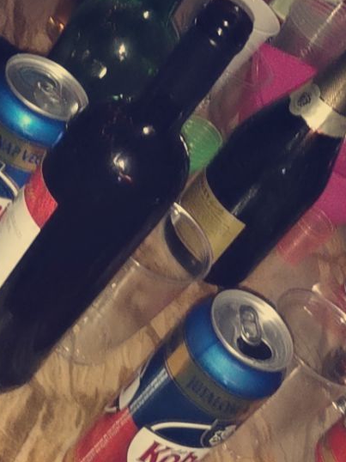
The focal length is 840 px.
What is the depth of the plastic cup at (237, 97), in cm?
106.7
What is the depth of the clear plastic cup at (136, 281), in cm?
81.4
